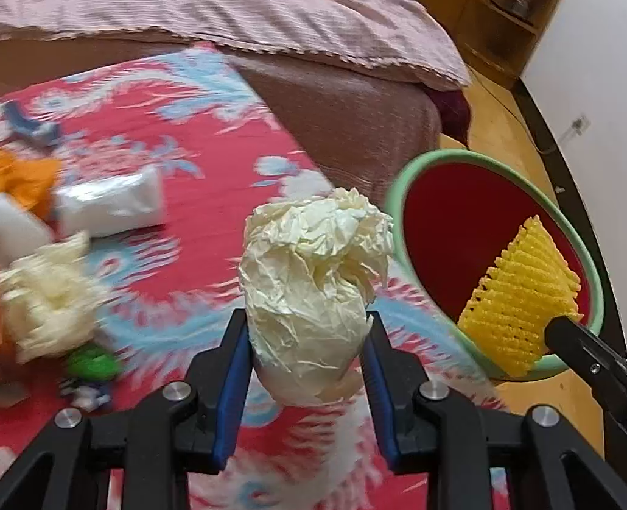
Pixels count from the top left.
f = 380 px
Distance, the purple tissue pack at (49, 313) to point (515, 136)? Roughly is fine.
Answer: No purple tissue pack in this image.
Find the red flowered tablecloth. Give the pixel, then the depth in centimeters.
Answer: (206, 200), 24 centimetres
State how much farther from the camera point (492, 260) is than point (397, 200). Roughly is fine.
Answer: About 13 centimetres.
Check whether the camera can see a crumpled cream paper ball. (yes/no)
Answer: Yes.
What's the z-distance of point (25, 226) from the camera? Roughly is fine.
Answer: About 16 centimetres.
